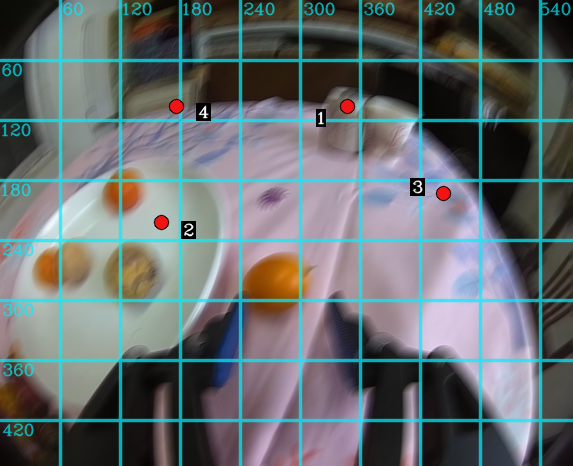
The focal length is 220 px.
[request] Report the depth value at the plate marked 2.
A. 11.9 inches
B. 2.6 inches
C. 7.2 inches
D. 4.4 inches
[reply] C
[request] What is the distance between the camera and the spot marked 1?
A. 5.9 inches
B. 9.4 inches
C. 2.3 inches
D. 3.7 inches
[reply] B
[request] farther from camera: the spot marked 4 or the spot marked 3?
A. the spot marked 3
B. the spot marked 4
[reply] B
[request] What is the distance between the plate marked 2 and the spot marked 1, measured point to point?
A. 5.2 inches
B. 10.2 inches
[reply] B
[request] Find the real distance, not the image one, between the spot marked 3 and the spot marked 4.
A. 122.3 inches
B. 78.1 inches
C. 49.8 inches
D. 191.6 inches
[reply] C
